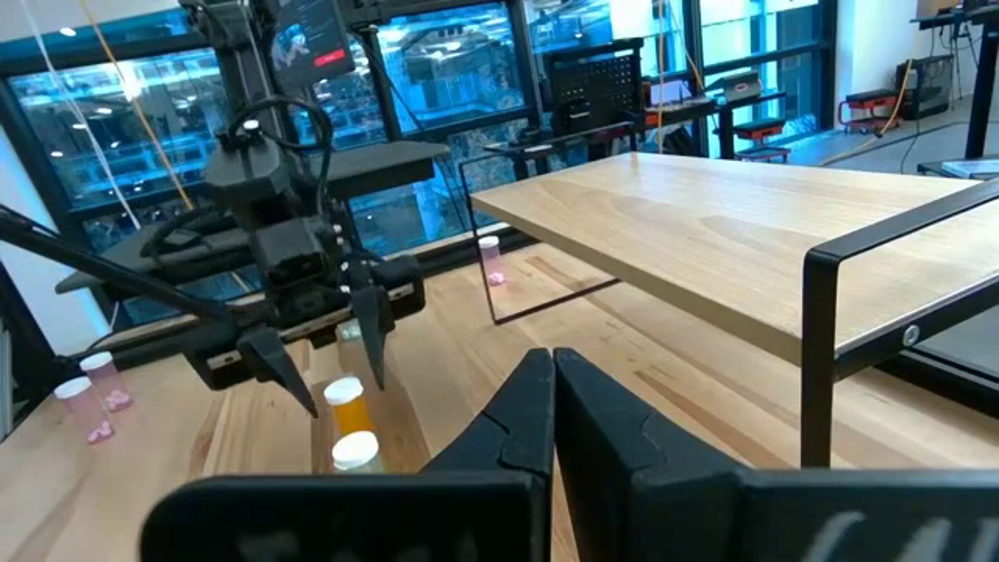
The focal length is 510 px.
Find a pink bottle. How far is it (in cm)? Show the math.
Location: (74, 392)
Endpoints: (69, 381), (98, 442)
Size in the image = √((98 - 69)² + (442 - 381)²) = 68 px
Actual size ≈ 6.4 cm
Depth = focal length · actual size / size in the image = 510 · 6.4 / 68 = 48.0 cm
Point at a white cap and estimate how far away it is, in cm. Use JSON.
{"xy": [355, 450], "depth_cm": 29.8}
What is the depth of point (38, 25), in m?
2.491
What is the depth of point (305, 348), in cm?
59.5
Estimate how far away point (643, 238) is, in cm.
28.9
